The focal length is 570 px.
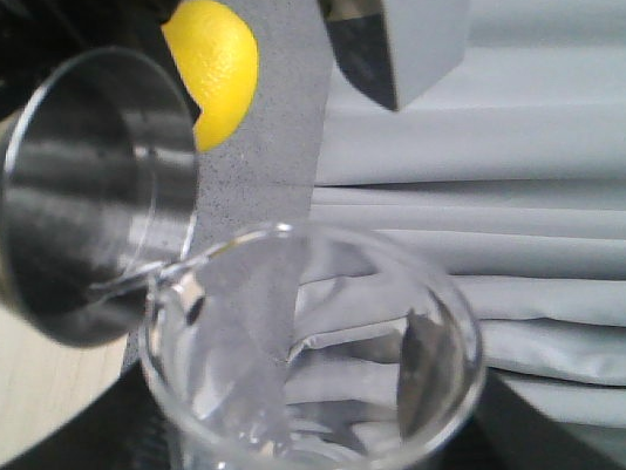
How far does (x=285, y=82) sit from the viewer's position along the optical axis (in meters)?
0.57

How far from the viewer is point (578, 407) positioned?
52.1 centimetres

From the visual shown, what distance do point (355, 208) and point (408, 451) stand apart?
58.0 centimetres

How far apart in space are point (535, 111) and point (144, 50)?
1.871 feet

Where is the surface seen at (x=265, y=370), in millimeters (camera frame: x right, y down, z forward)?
(-10, 29, 124)

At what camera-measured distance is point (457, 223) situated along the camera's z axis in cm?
60.9

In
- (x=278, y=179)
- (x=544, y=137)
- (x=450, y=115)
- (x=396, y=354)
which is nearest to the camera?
(x=396, y=354)

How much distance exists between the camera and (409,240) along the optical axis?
2.006 ft

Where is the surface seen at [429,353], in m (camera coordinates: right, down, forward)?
(0.020, 0.020, 0.098)

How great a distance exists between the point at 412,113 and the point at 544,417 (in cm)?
62.1

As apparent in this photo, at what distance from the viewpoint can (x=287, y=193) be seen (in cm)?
60.0

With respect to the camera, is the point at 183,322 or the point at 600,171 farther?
the point at 600,171

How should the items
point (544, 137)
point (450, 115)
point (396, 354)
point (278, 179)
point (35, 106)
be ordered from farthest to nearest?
point (450, 115) > point (544, 137) > point (278, 179) > point (396, 354) > point (35, 106)

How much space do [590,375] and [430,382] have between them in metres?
0.50

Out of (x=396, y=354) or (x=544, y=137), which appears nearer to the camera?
(x=396, y=354)

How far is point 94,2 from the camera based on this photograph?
117mm

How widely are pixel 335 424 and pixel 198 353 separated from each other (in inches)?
1.67

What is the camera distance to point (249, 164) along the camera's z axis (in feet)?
1.65

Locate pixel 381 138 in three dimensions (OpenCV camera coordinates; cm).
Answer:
(8.1, -11.4, 67.2)

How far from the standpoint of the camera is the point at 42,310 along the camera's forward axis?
87 millimetres

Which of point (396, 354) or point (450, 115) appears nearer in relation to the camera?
point (396, 354)

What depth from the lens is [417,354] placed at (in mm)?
98
